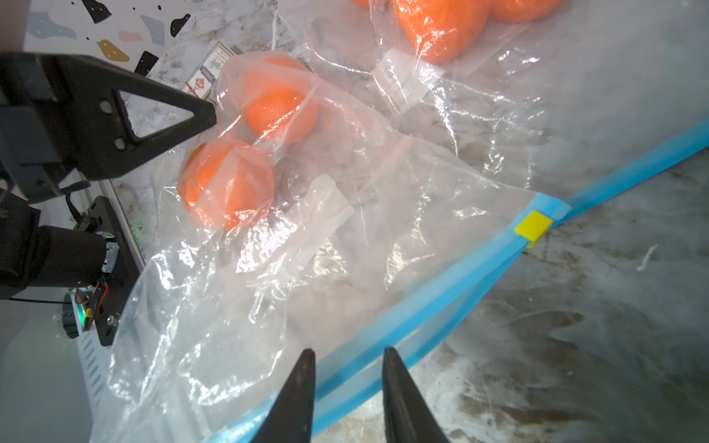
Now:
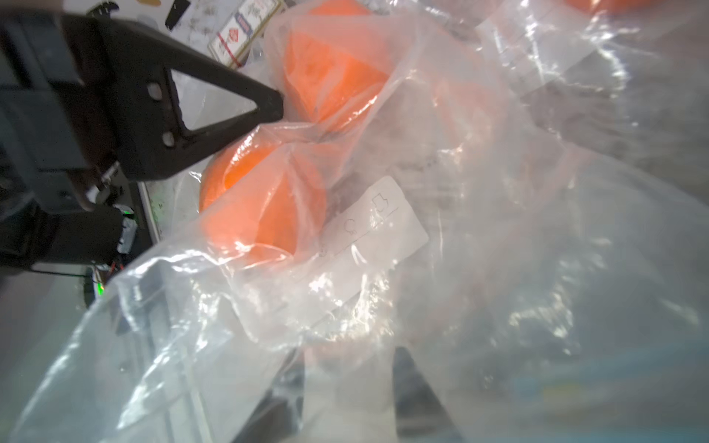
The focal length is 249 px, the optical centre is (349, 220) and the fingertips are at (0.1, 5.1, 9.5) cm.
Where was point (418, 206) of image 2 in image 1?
[346, 191]
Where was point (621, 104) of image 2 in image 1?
[453, 113]
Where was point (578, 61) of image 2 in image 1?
[429, 90]
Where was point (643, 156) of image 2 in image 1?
[467, 142]
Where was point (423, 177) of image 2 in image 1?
[348, 171]
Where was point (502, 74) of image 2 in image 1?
[388, 101]
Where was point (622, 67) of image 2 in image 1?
[451, 92]
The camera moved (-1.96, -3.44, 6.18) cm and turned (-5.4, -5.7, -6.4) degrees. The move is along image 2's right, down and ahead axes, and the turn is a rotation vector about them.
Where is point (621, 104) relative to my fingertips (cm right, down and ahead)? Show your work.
Match in image 1: (453, 113)
Lens distortion: small
Corrected for the turn = (453, 113) rotated by (5.4, 5.7, 6.4) degrees = (503, 93)
Parallax in x = 503 − 621 = -118 px
Pixels from centre = 503 − 349 = 154 px
Depth = (focal length × move right − pixels from centre × move ahead) / parallax = (249 × (-1.96) − 154 × 6.18) / (-118) = (-488.04 − 951.72) / (-118) = -1439.76 / (-118) = 12.2 cm
Right of the camera ≈ 13.4 cm
Down from the camera ≈ -5.3 cm
Offset = (right, down, depth) − fingertips = (13.4, -5.3, 12.2) − (0.1, 5.1, 9.5) = (13.3, -10.4, 2.7) cm
Between the fingers? no
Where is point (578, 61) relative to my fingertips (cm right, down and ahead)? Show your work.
Match in image 1: (429, 90)
Lens distortion: small
Corrected for the turn = (429, 90) rotated by (5.4, 5.7, 6.4) degrees = (480, 64)
Parallax in x = 480 − 578 = -98 px
Pixels from centre = 480 − 349 = 131 px
Depth = (focal length × move right − pixels from centre × move ahead) / parallax = (249 × (-1.96) − 131 × 6.18) / (-98) = (-488.04 − 809.58) / (-98) = -1297.62 / (-98) = 13.2 cm
Right of the camera ≈ 12.2 cm
Down from the camera ≈ -7.8 cm
Offset = (right, down, depth) − fingertips = (12.2, -7.8, 13.2) − (0.1, 5.1, 9.5) = (12.1, -12.9, 3.7) cm
Between the fingers? no
